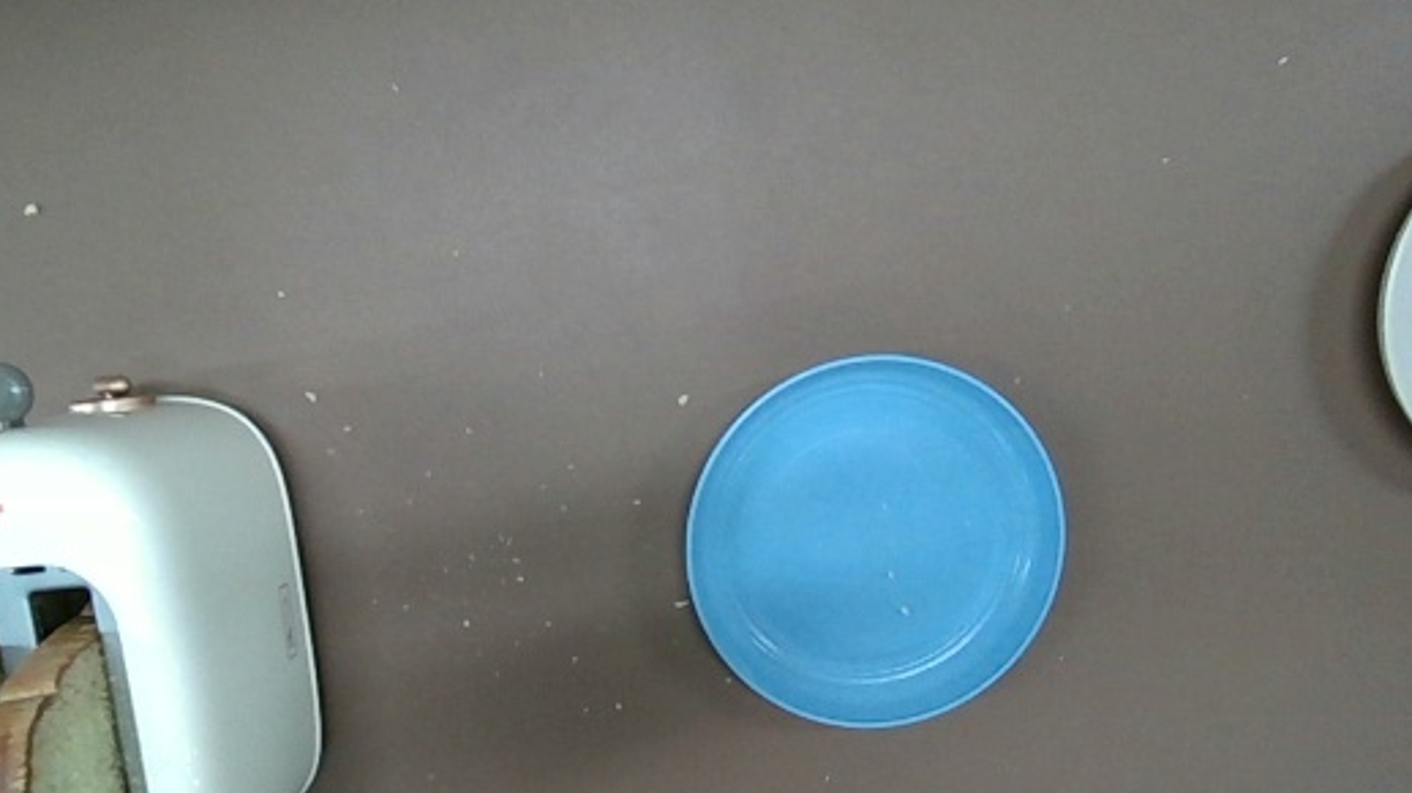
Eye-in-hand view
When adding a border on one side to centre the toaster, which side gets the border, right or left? left
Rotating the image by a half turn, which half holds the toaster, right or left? right
